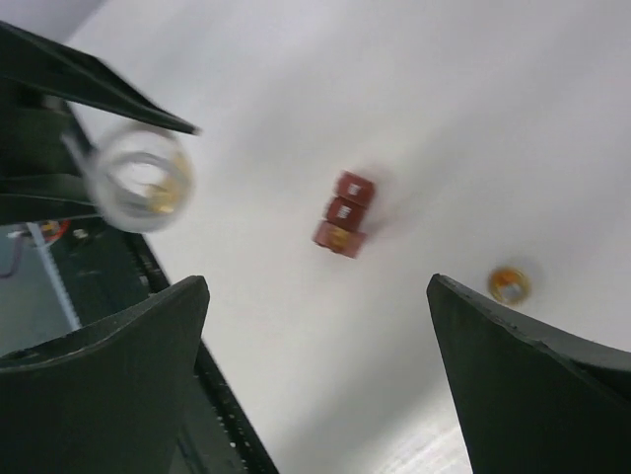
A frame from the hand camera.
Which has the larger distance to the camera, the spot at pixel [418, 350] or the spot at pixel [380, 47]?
I think the spot at pixel [380, 47].
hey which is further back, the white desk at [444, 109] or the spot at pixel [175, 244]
Farther: the spot at pixel [175, 244]
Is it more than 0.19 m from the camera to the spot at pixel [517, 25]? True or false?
true
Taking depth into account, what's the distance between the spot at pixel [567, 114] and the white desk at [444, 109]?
Around 0.122 m, point to point.
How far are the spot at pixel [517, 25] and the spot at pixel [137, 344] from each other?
It comes to 0.501 m.
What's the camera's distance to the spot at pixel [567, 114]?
0.391 m, roughly.
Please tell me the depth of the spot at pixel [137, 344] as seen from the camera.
Approximately 0.092 m.
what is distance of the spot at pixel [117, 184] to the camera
That's 0.186 m.
